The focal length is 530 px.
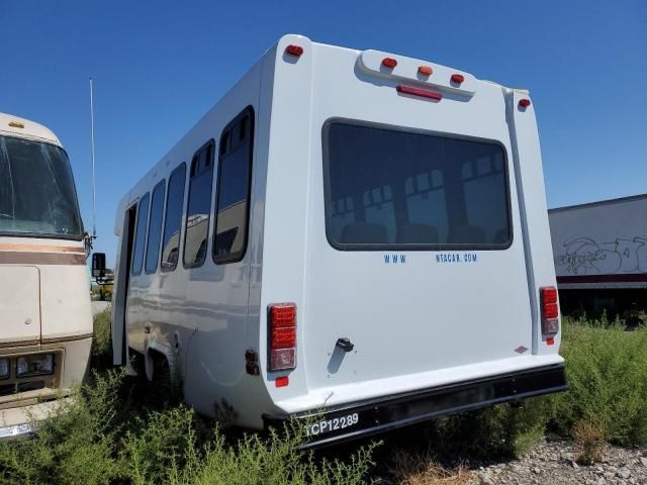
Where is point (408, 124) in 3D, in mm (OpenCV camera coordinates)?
(601, -829, 3697)

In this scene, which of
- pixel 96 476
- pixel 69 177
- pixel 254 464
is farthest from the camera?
pixel 69 177

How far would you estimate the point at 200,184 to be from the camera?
421cm

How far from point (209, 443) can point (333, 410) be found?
29.8 inches

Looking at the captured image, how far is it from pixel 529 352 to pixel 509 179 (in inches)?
53.1

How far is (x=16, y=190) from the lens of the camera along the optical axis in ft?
13.5

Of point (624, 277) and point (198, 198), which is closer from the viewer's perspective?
point (198, 198)

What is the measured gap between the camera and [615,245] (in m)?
12.9

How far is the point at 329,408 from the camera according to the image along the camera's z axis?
10.1 feet

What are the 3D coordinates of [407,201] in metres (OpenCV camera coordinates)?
(0.59, -0.29, 3.66)

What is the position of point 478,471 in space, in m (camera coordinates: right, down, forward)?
(1.20, 1.77, 4.07)

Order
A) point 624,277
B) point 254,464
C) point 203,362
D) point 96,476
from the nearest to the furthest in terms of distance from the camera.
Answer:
point 254,464, point 96,476, point 203,362, point 624,277

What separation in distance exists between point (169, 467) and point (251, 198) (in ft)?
5.65

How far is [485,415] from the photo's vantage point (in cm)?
440

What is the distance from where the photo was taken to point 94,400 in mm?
3639

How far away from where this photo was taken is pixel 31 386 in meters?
3.86

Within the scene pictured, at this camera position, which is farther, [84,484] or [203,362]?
[203,362]

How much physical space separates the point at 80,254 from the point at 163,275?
921 millimetres

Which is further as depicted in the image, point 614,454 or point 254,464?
point 614,454

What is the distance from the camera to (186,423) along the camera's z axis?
3598 millimetres

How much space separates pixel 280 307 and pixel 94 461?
59.4 inches

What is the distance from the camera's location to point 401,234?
11.8ft

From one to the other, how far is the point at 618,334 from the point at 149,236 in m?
5.65
